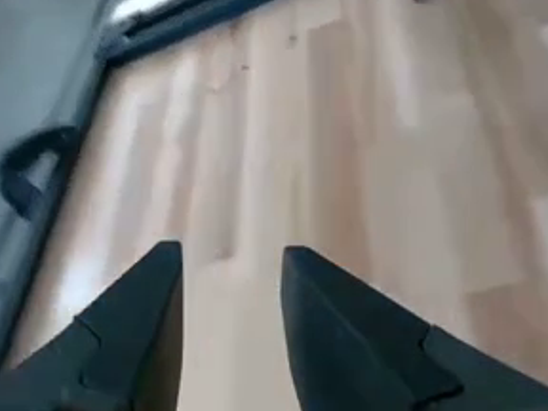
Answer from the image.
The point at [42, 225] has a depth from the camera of 53.0 cm.
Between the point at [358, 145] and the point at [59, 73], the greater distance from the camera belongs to the point at [59, 73].
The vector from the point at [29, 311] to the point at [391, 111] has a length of 31.6 cm.
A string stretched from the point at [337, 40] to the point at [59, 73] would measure 300.6 cm.
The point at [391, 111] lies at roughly 44.9 cm from the camera.
